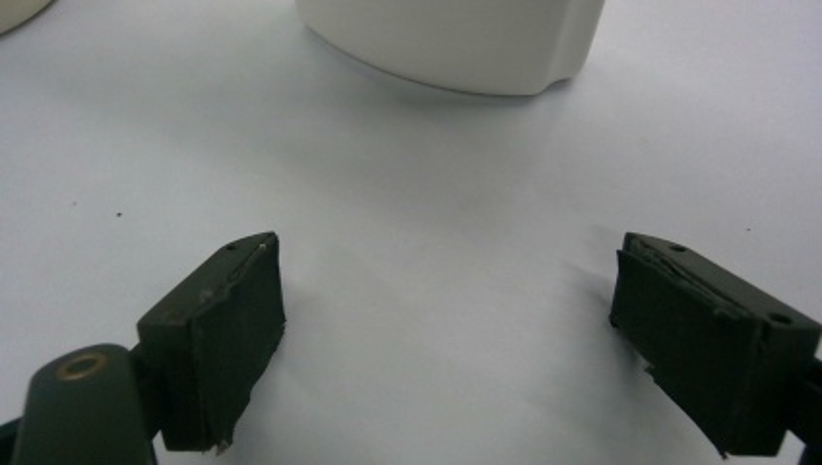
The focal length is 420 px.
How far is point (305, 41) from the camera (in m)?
0.146
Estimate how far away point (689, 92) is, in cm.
13.5
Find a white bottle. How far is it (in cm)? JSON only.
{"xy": [501, 47], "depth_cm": 11.8}
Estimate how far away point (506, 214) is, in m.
0.115
